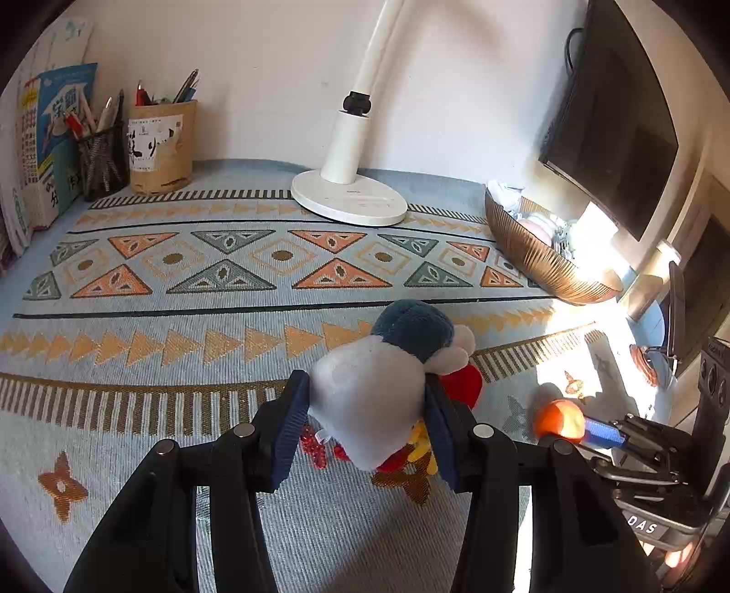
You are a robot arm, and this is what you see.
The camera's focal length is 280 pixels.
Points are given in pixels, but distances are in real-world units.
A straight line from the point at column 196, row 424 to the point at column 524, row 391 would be 23.1cm long.
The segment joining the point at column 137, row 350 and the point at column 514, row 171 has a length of 69.8cm.
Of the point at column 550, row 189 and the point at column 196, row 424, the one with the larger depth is the point at column 550, row 189.
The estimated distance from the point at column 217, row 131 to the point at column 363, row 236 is 28.0cm.
